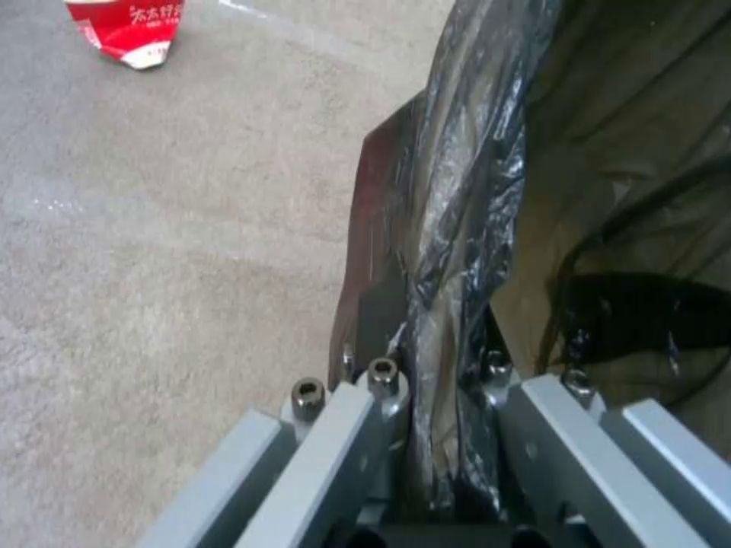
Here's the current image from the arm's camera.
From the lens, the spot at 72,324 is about 38 centimetres away.
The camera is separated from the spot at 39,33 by 54 centimetres.
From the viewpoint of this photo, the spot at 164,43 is 58 centimetres away.
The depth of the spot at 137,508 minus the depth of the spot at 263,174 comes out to -22 centimetres.
